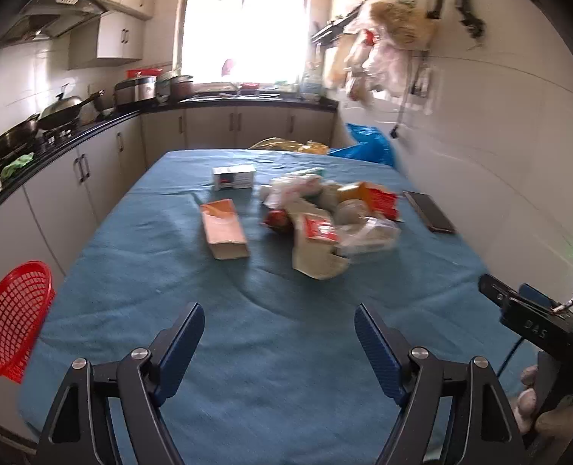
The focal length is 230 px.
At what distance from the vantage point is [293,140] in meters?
1.590

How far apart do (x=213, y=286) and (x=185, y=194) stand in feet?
0.760

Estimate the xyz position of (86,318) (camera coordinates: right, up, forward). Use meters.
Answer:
(-0.219, -0.091, 0.170)

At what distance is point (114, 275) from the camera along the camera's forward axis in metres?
0.226

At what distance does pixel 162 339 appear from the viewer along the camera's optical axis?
0.248 feet

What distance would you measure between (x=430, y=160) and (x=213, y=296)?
0.763 m

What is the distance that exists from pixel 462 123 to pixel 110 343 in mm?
864

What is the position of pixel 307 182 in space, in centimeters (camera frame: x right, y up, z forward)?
(3.3, 8.1, 36.6)

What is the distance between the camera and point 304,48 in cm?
157.0

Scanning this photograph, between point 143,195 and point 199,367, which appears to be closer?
point 199,367

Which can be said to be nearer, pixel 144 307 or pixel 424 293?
pixel 144 307

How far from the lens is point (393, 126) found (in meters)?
0.840

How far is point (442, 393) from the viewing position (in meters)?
0.053

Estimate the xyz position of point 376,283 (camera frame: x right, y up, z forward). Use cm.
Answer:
(11.4, -6.4, 27.5)

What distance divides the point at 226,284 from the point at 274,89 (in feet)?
6.709

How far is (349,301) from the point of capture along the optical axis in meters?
0.248

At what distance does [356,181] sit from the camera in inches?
21.43

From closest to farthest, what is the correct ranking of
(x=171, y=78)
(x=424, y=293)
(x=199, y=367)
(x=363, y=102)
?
(x=199, y=367) < (x=424, y=293) < (x=363, y=102) < (x=171, y=78)

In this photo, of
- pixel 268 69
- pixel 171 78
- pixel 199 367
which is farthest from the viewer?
pixel 268 69

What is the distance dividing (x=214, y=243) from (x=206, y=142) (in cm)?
150.1

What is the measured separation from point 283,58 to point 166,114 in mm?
1150

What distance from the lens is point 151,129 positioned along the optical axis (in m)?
1.378

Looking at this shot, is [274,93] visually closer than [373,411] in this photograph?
No
